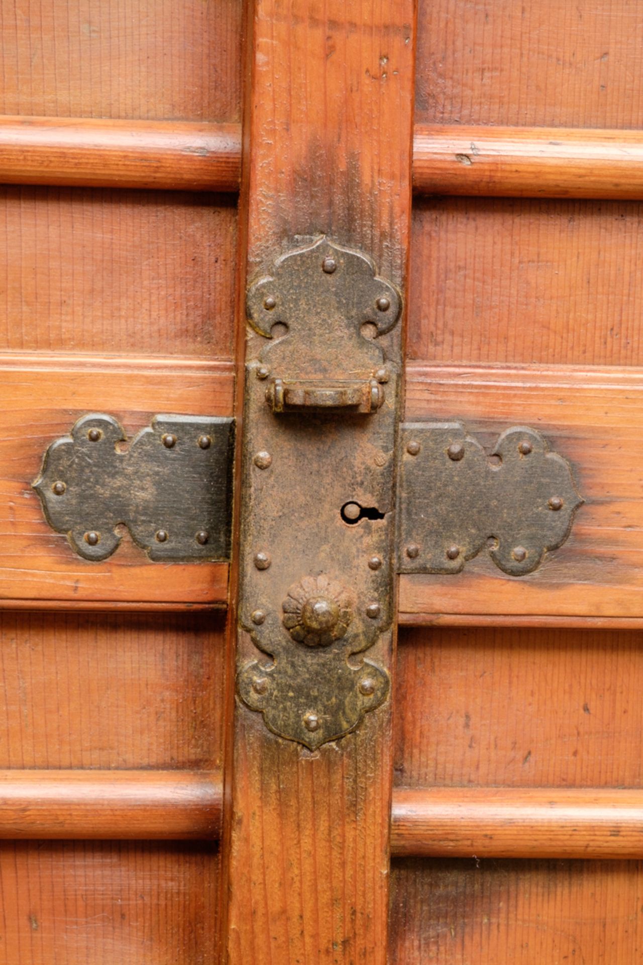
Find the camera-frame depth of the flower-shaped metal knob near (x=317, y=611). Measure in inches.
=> The flower-shaped metal knob near (x=317, y=611) sits about 26.1 inches away.
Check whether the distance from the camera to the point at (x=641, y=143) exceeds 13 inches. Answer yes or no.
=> Yes.
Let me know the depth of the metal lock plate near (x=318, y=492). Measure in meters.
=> It's roughly 0.671 meters from the lens.
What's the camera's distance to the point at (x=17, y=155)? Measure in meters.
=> 0.685 meters, roughly.
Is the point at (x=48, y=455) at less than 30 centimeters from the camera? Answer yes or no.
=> No.
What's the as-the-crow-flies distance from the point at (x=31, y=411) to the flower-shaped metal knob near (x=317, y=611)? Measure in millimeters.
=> approx 185 millimeters
